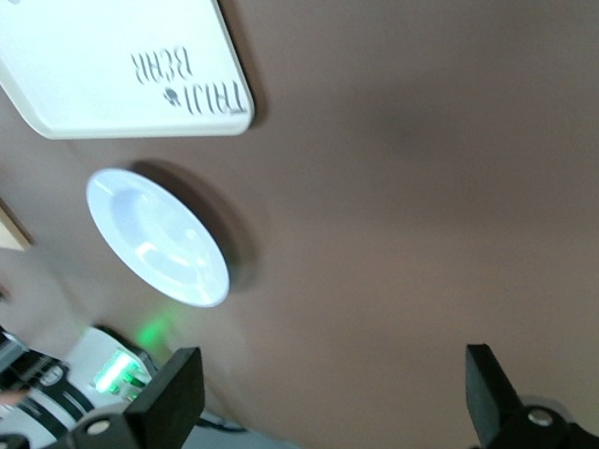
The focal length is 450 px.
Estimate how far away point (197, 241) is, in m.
0.57
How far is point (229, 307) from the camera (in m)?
0.66
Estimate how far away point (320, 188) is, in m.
0.44
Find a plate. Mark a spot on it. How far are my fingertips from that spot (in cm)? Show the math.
Where the fingertips would meet: pixel (335, 351), depth: about 16.4 cm
Plate: pixel (158, 238), depth: about 61.6 cm
Ahead = object depth - fingertip depth = 61.6 - 16.4 = 45.2 cm
Right of the fingertips: about -27.5 cm
Down from the fingertips: about 0.9 cm
Distance = sqrt(ahead^2 + right^2 + down^2) = sqrt(45.2^2 + (-27.5)^2 + 0.9^2) = 52.9 cm
